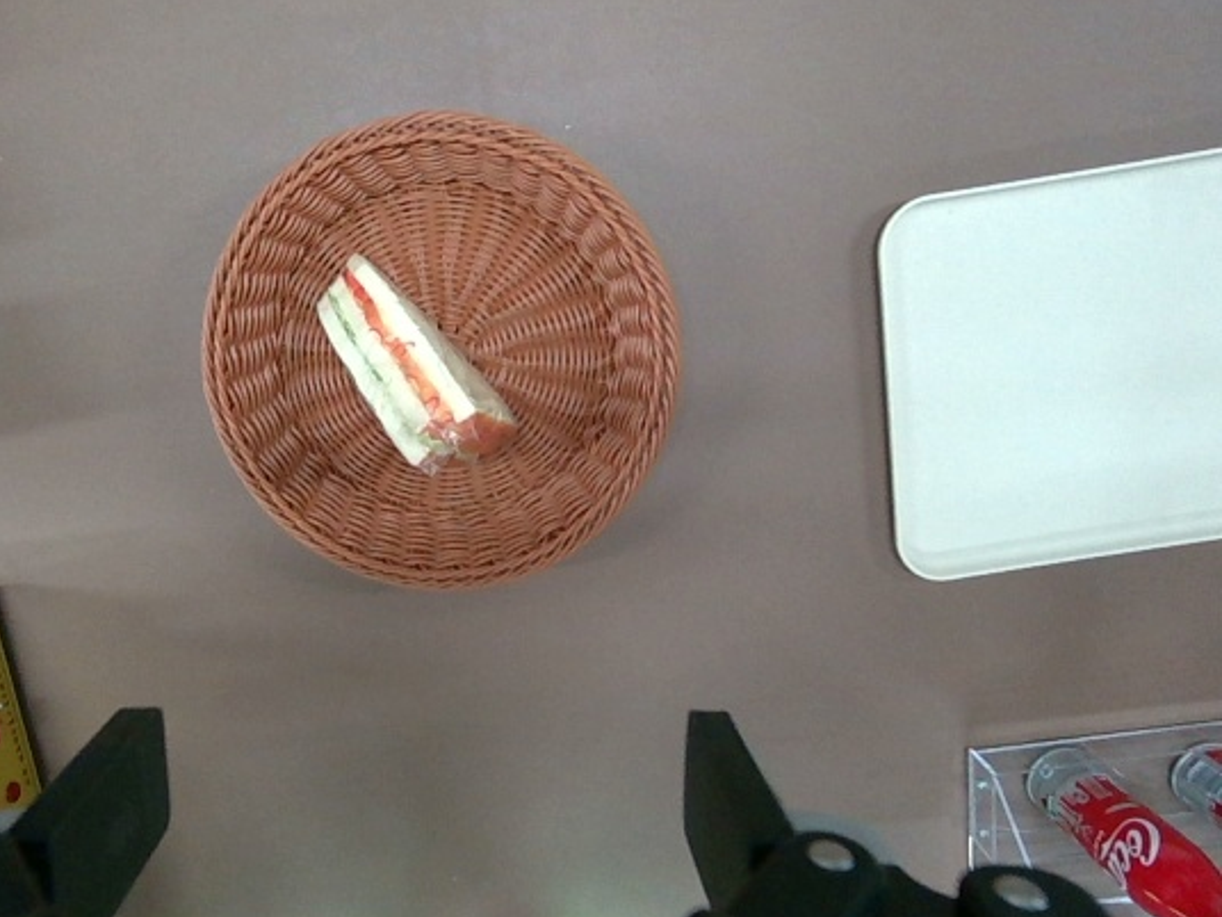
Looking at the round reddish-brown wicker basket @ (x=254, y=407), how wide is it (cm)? 28.9 centimeters.
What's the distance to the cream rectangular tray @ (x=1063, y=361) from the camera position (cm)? 59.3 centimeters.
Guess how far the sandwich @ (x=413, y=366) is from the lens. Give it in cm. 49.6 centimeters.
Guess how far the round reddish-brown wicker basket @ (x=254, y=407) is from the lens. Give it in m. 0.567 meters.
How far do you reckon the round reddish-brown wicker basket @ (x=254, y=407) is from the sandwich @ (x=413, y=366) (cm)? 13.2 centimeters.
